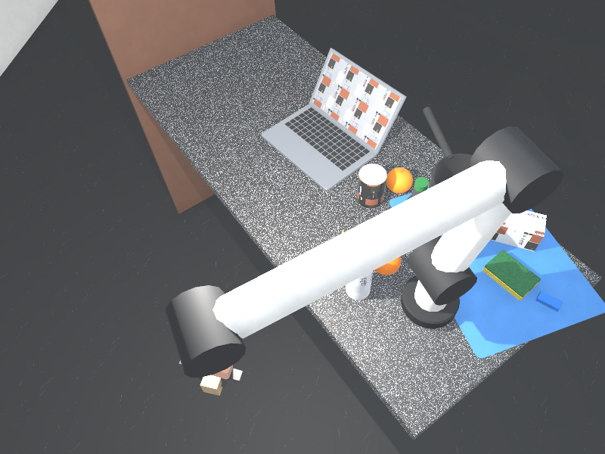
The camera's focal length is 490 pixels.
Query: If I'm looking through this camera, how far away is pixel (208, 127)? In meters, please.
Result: About 1.6 metres.
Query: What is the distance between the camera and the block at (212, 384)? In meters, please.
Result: Looks like 1.0 metres.
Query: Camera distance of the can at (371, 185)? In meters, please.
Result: The depth is 1.3 metres.
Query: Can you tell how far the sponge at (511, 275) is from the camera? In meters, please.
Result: I'd say 1.2 metres.
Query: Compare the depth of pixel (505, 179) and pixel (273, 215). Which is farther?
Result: Pixel (273, 215) sits farther back.
